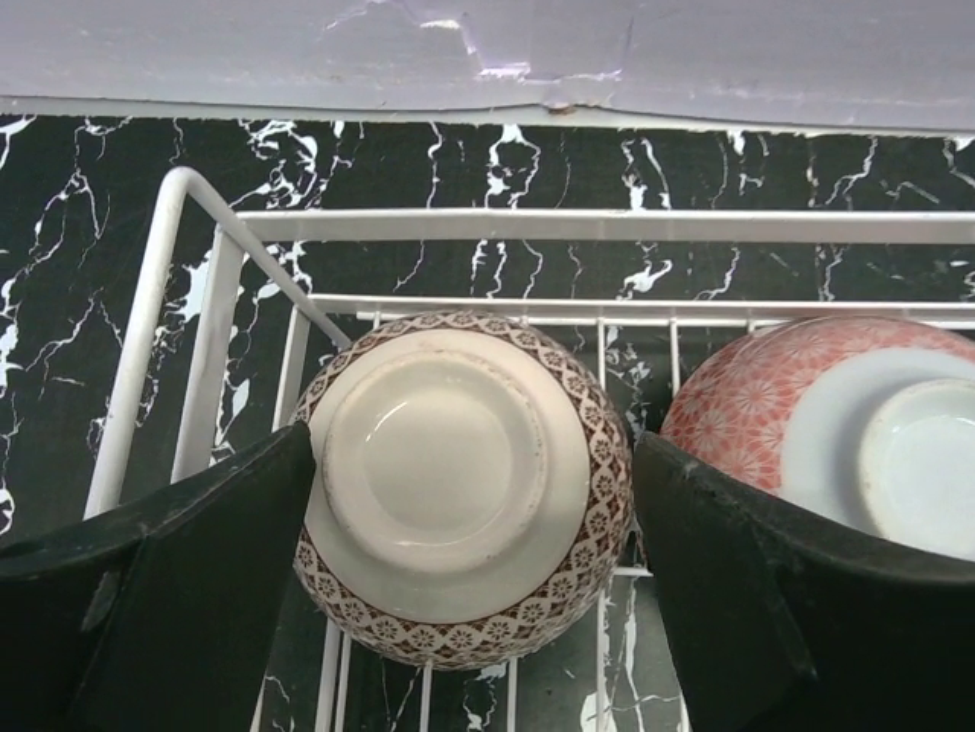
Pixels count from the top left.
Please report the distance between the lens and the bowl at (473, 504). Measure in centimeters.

about 13.5 centimeters

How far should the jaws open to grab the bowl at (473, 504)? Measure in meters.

about 0.076 meters

